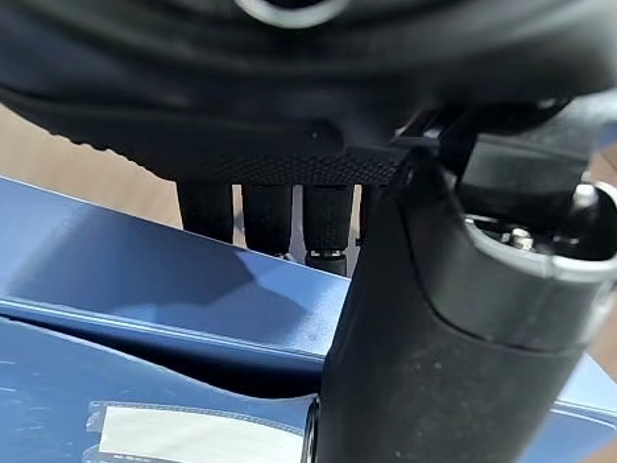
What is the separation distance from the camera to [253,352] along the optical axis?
0.090 m

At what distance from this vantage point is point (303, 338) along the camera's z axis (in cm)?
9.7

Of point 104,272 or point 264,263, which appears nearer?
point 104,272

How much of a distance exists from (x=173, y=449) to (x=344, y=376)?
0.069 meters

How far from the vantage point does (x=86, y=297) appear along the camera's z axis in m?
0.087

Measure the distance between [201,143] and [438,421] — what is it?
60 millimetres

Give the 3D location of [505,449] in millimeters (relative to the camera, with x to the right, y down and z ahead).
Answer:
(34, 37, 67)

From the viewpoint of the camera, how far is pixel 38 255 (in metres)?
0.091

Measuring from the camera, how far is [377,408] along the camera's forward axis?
0.221 feet

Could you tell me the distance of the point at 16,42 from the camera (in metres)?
0.052

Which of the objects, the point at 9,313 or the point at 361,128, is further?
the point at 9,313

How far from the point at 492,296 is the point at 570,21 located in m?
0.034

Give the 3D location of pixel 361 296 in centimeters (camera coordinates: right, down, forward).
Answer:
(0.9, 1.1, 6.9)

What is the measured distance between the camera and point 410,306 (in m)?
0.060

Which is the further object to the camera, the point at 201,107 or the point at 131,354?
the point at 131,354

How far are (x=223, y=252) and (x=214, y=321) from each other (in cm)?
2.8

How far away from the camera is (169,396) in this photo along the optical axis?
96 mm
